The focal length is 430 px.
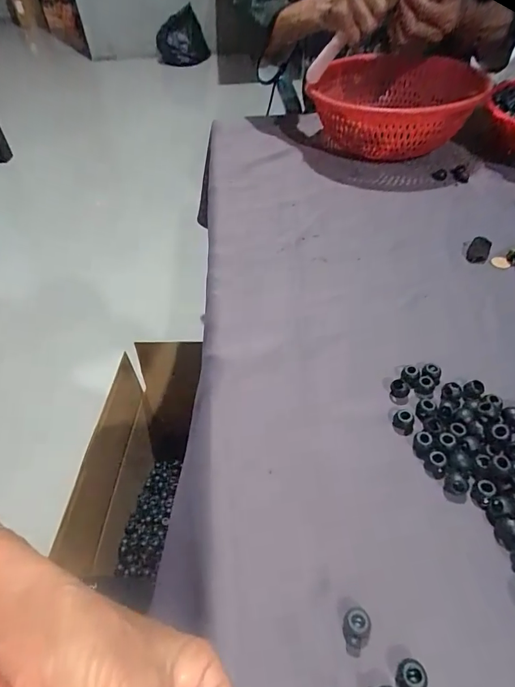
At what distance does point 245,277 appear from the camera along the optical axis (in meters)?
0.492

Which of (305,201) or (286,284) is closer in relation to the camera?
(286,284)

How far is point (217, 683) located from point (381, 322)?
0.319 meters

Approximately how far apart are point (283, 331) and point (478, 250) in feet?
0.835

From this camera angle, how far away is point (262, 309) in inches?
17.79

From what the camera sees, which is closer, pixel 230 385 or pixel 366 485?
pixel 366 485

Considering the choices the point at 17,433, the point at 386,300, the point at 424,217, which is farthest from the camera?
the point at 17,433

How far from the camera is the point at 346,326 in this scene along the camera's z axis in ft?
1.390

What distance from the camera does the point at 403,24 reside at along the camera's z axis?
53.6 cm

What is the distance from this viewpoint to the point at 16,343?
43.10 inches

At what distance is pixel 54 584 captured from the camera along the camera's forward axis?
213 millimetres

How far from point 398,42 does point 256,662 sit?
2.215 feet

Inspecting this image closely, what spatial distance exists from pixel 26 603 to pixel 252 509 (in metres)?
0.151

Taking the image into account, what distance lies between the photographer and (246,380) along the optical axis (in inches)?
15.47

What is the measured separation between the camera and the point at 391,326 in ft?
1.385

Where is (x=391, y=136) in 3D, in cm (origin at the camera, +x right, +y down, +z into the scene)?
(17.9, -27.7, 57.6)

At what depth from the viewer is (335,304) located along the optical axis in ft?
1.458

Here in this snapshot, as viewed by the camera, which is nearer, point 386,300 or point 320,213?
point 386,300

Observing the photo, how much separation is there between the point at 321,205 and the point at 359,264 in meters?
0.130

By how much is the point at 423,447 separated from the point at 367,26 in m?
0.543

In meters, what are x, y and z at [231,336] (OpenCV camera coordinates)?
(-0.025, -0.006, 0.426)

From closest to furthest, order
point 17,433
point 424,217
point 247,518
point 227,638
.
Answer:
point 227,638 → point 247,518 → point 424,217 → point 17,433

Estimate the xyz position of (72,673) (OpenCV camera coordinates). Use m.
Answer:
(-0.077, 0.137, 0.179)
